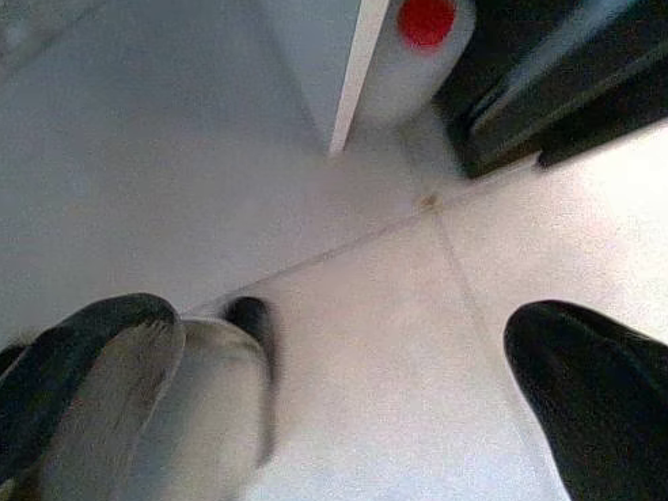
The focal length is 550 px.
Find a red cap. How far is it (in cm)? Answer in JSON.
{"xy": [422, 22], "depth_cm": 39.5}
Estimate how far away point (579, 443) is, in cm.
8.3
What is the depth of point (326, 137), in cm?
58.8
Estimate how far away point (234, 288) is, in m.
0.64
